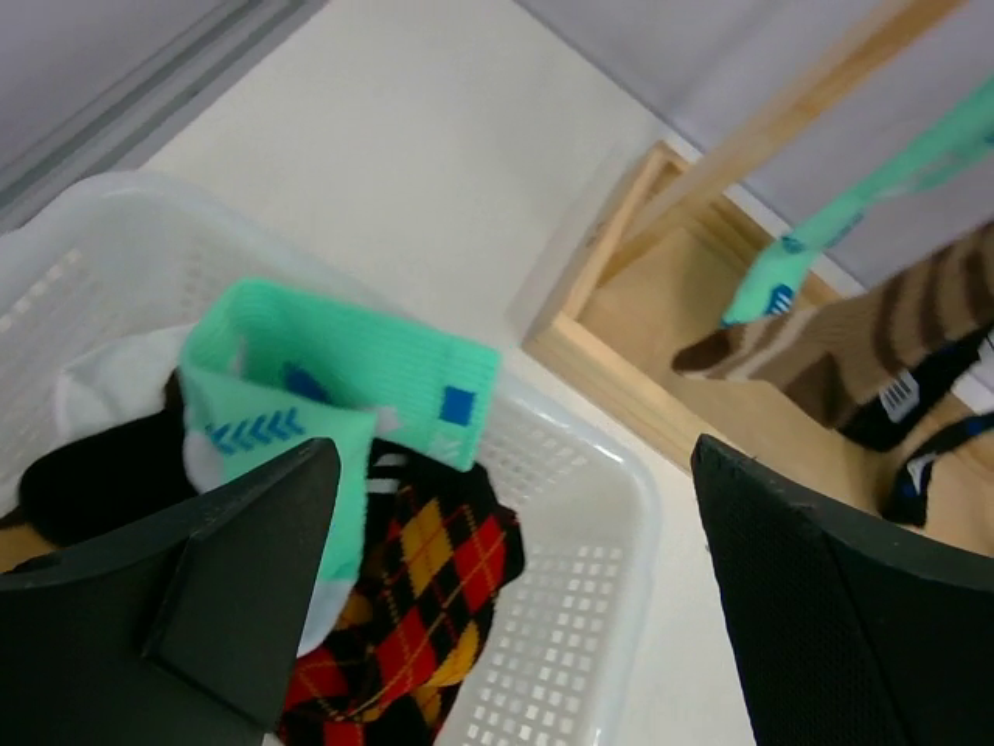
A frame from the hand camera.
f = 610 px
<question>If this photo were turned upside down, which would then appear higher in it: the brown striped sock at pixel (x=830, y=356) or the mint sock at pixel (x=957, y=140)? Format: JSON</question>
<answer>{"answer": "the brown striped sock"}</answer>
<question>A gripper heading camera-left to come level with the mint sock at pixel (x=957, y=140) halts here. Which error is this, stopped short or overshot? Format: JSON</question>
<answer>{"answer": "overshot"}</answer>
